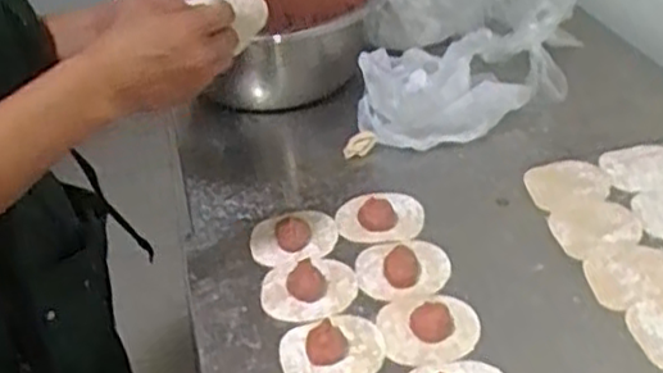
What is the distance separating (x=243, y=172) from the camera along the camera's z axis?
1057 millimetres

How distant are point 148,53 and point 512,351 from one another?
36.1 centimetres

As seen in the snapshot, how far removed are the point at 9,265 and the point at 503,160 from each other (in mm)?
490

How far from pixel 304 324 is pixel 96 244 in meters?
0.218

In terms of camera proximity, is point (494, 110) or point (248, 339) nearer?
point (248, 339)

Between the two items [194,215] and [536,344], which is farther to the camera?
[194,215]

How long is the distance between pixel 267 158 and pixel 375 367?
0.442 m

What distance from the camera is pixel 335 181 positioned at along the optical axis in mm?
890

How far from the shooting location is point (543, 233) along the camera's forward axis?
783 millimetres

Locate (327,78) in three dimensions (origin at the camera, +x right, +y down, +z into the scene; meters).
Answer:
(-0.005, -0.128, 0.998)

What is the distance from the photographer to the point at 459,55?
2.898 ft

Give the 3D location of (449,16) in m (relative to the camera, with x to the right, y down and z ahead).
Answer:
(0.150, -0.218, 1.079)

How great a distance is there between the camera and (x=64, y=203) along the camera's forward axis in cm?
78.1

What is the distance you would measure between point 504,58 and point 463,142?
171 millimetres

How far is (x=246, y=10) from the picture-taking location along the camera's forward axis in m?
0.634

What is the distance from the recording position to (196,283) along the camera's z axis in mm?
764

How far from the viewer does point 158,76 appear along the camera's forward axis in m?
0.607

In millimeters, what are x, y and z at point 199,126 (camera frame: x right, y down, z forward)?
(-153, -70, 971)

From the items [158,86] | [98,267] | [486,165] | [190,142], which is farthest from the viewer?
[190,142]

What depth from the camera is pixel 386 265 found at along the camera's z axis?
0.748 meters

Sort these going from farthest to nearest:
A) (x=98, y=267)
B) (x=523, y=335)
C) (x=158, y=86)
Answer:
1. (x=98, y=267)
2. (x=523, y=335)
3. (x=158, y=86)

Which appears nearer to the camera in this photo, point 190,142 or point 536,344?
point 536,344

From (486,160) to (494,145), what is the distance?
2.8 centimetres
